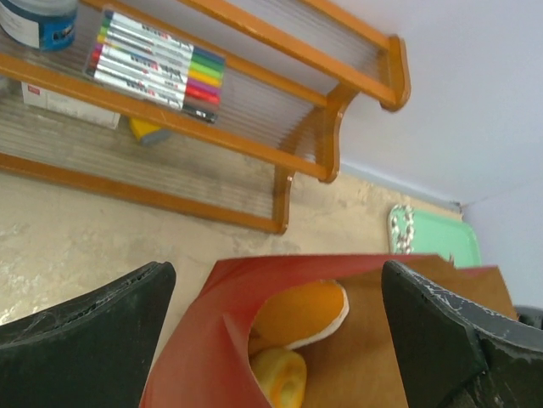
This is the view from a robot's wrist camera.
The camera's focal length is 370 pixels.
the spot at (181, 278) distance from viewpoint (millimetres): 528
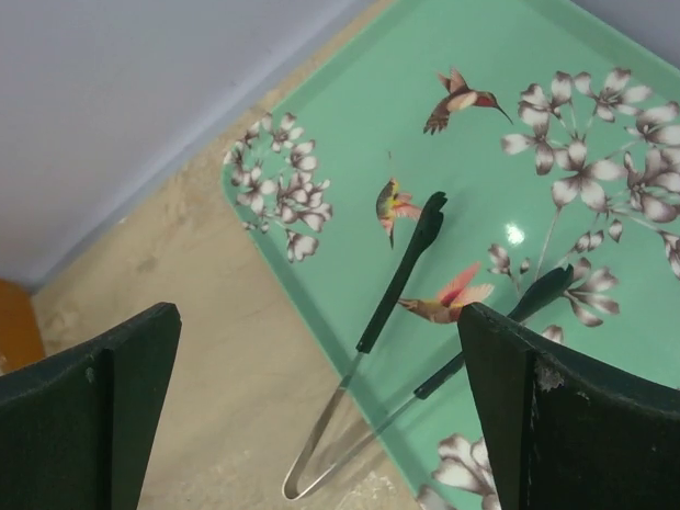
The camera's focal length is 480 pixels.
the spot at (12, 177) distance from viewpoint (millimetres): 419
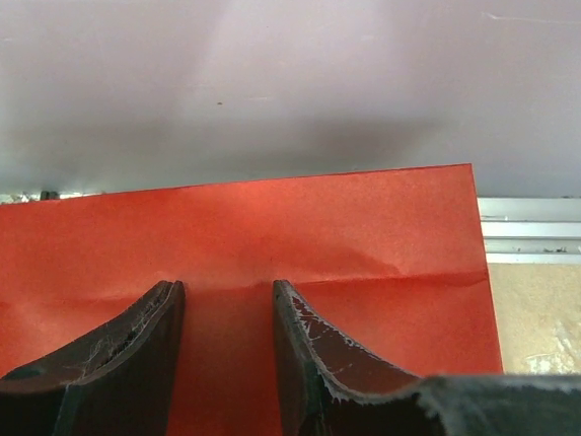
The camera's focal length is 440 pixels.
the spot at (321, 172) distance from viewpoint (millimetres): 250
